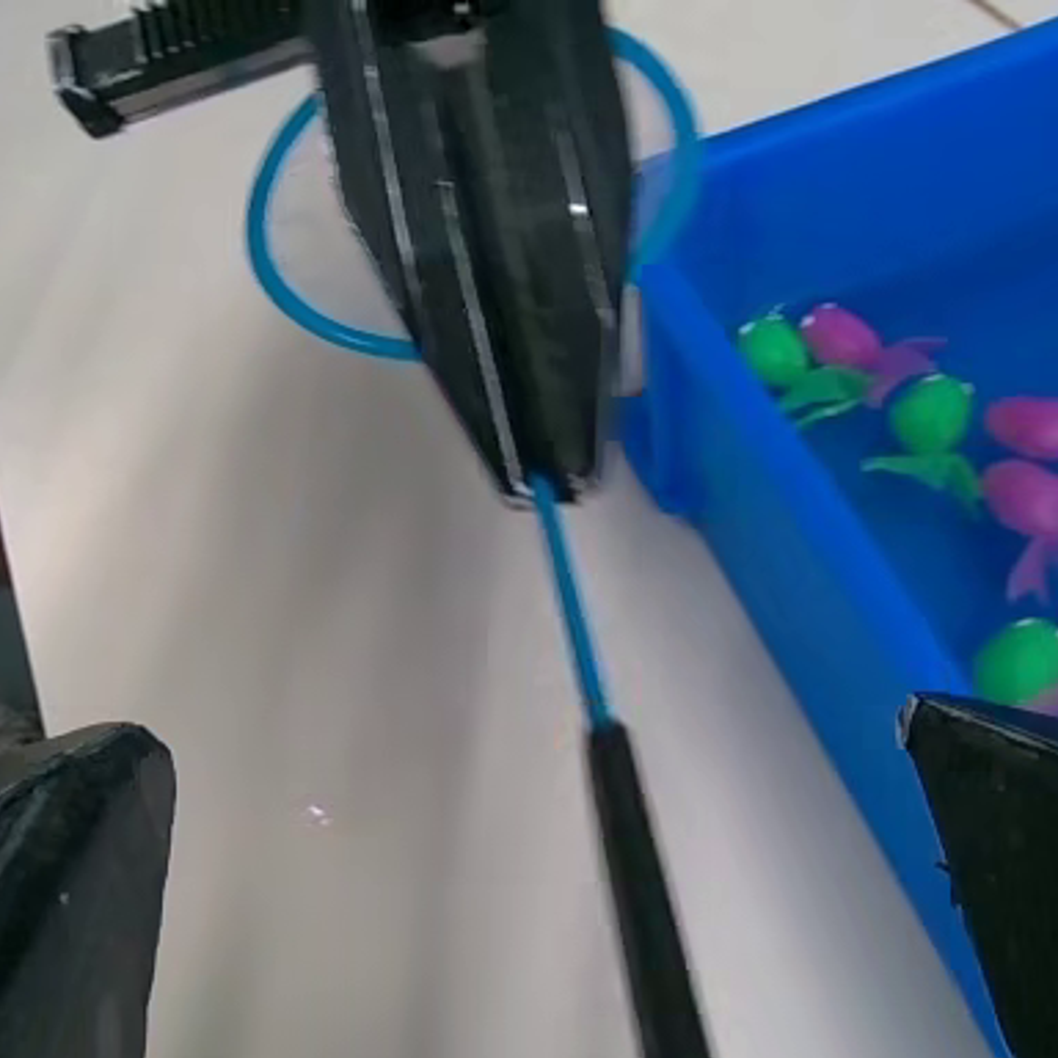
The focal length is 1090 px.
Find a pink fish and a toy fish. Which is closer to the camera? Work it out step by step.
Pink fish: pixel (1045, 428), depth ≈ 24.7 cm
Toy fish: pixel (841, 343), depth ≈ 27.2 cm
Depths: 24.7 < 27.2
Answer: pink fish
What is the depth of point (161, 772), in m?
0.098
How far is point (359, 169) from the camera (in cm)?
11.6
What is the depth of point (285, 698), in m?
0.283
